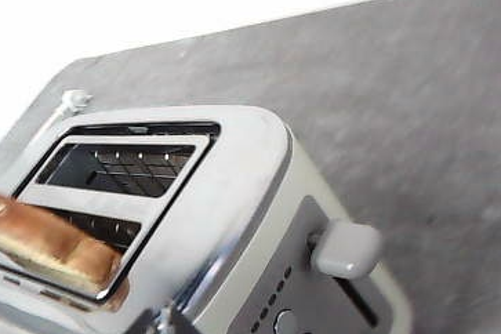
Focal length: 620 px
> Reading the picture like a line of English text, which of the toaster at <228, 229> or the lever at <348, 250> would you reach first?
the toaster
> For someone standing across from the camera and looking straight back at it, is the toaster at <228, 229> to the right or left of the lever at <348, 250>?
right
